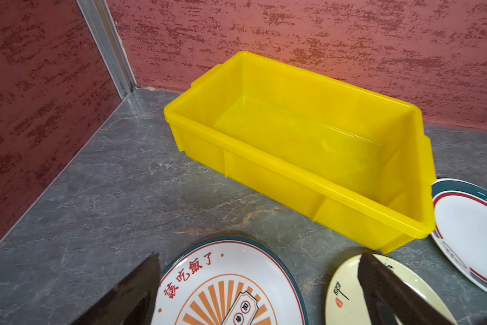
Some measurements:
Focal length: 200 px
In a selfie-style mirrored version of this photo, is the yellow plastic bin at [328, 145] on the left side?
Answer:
Yes.
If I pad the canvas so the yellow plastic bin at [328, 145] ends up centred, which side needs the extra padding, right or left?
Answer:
Right.
